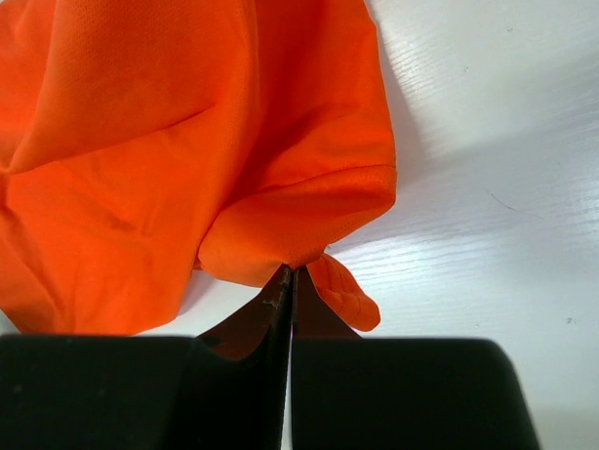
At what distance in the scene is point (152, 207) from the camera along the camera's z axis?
0.870 ft

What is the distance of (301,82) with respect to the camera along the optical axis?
7.77 inches

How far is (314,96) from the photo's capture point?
0.198 m

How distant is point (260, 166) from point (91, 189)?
0.483 ft

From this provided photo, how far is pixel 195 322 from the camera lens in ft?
1.077

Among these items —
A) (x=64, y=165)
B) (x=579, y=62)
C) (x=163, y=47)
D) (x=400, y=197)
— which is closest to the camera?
(x=579, y=62)

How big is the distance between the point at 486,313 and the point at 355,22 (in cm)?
17.4

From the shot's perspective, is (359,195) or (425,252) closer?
(359,195)

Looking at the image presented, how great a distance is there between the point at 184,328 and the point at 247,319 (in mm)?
269

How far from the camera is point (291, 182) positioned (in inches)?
8.25

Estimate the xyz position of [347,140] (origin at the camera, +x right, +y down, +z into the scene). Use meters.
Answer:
(0.024, -0.043, 0.193)

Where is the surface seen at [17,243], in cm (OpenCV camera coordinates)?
(-25.0, 1.6, 34.1)

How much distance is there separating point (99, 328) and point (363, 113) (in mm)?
305

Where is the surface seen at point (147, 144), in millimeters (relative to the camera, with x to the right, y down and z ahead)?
(-97, -51, 245)

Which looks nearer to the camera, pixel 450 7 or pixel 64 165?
pixel 450 7

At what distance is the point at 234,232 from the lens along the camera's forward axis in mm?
201

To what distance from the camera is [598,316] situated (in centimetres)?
19.5

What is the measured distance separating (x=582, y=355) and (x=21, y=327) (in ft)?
1.585

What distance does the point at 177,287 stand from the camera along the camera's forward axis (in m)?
0.291

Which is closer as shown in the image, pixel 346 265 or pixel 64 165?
pixel 346 265

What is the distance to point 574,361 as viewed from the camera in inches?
8.23

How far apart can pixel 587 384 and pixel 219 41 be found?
27.3 cm

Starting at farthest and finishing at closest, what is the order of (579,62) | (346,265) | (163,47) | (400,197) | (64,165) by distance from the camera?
(64,165)
(346,265)
(400,197)
(163,47)
(579,62)
